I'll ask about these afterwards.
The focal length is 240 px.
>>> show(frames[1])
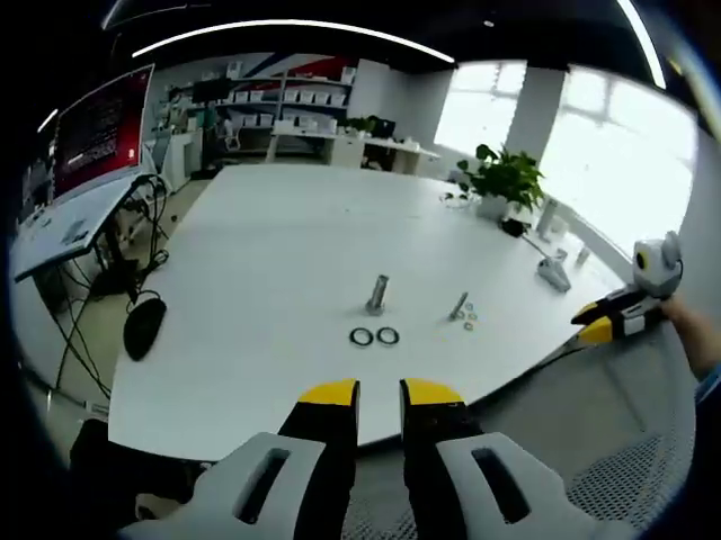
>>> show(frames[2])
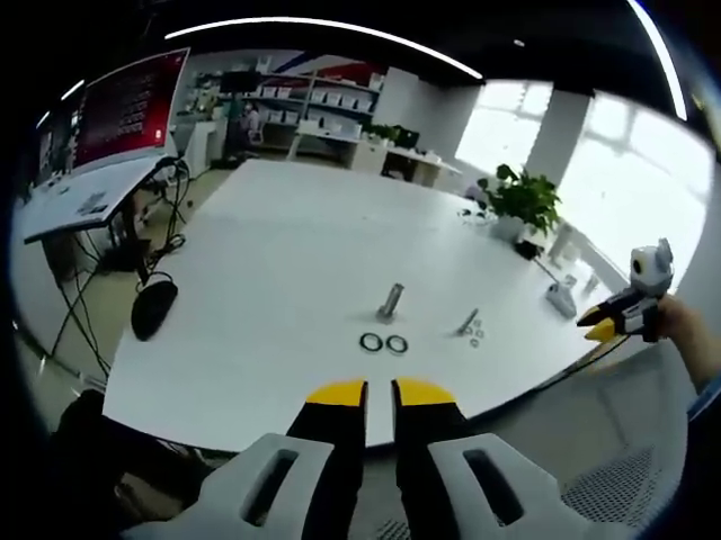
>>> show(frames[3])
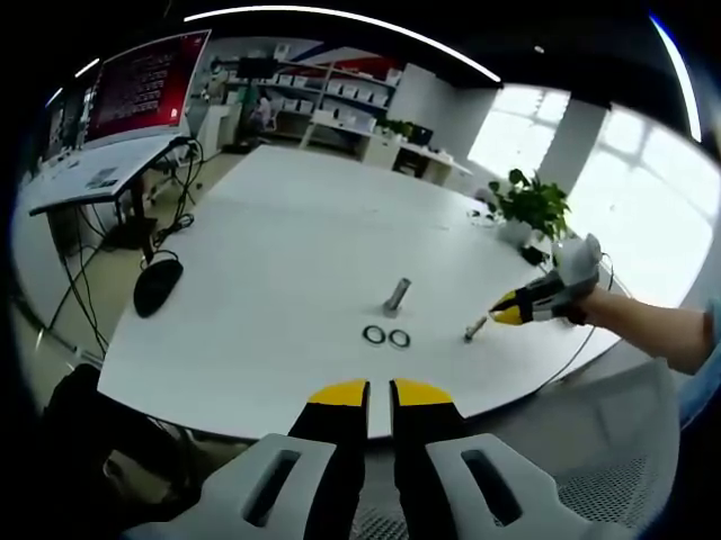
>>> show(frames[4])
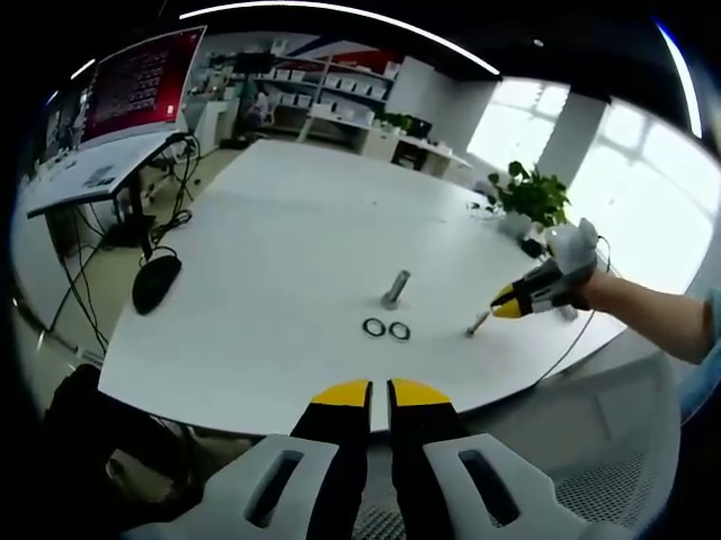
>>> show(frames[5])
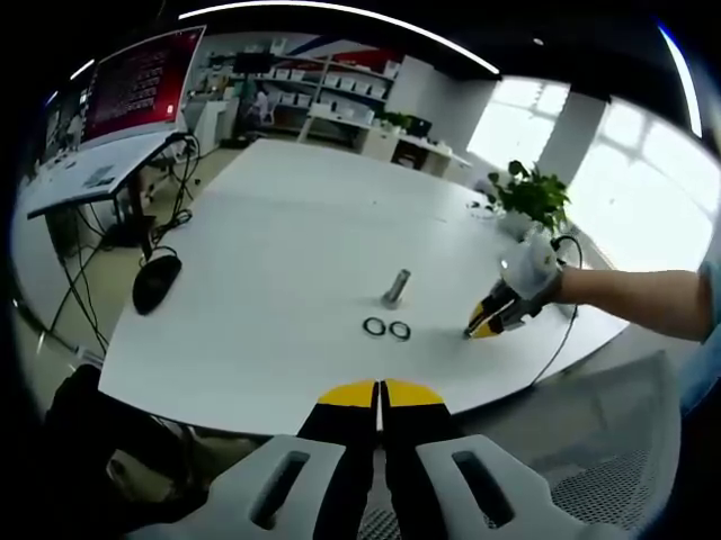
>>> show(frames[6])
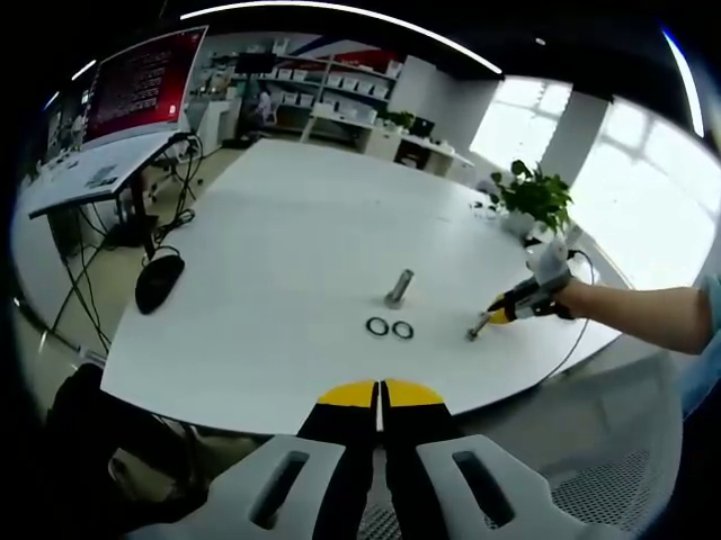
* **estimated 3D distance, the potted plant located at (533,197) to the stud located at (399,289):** 84.7 centimeters.
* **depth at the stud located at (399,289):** 37.5 centimeters.
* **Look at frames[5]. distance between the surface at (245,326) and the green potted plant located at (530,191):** 107.4 centimeters.
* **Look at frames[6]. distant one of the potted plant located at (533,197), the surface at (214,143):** The surface at (214,143).
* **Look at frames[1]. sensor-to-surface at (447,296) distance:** 46.3 centimeters.
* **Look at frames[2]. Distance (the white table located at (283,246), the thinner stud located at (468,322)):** 39.9 centimeters.
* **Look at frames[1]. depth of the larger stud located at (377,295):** 37.1 centimeters.
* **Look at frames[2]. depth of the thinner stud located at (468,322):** 40.7 centimeters.
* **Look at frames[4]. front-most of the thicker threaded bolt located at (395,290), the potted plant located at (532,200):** The thicker threaded bolt.
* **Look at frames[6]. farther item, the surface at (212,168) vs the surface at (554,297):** The surface at (212,168).
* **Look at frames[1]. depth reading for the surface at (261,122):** 391.8 centimeters.
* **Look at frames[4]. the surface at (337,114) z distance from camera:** 256.7 centimeters.
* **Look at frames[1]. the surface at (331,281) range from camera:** 42.8 centimeters.
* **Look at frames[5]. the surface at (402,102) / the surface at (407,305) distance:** 554.3 centimeters.
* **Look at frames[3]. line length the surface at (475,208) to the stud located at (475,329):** 105.0 centimeters.
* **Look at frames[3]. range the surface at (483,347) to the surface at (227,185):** 76.3 centimeters.
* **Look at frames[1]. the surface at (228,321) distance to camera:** 30.5 centimeters.
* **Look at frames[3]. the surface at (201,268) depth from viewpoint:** 32.3 centimeters.
